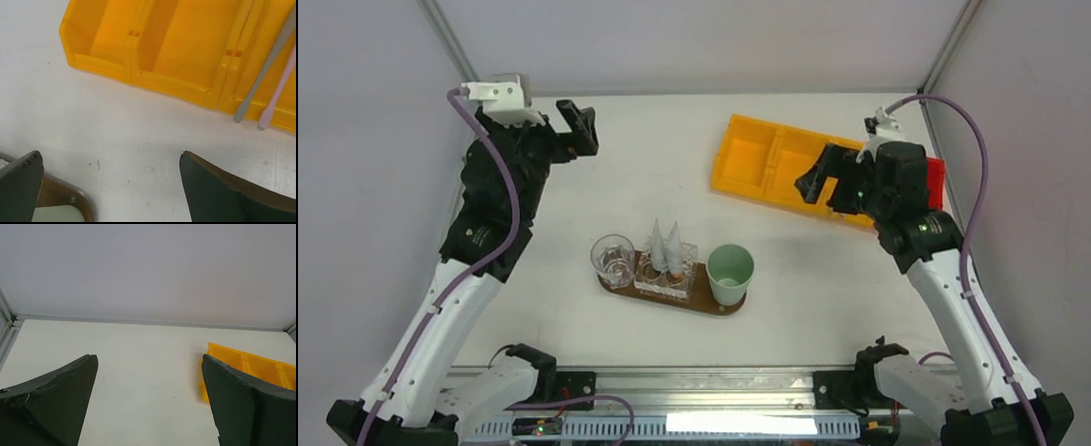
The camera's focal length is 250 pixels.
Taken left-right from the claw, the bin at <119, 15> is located 1.0 centimetres right.
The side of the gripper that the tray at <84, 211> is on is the left.
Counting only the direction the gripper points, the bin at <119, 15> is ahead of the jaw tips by 32.3 centimetres.
